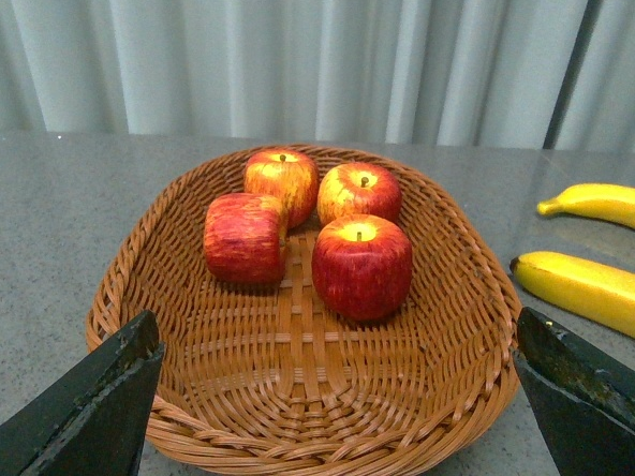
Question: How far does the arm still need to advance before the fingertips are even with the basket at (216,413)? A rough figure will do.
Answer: Approx. 3 in

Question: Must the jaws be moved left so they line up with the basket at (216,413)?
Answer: Yes

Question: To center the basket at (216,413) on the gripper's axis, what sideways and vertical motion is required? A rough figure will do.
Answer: Left by 2 in, then down by 5 in

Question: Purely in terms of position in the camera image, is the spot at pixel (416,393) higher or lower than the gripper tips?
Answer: Lower

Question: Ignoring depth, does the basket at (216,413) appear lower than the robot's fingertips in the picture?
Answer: Yes

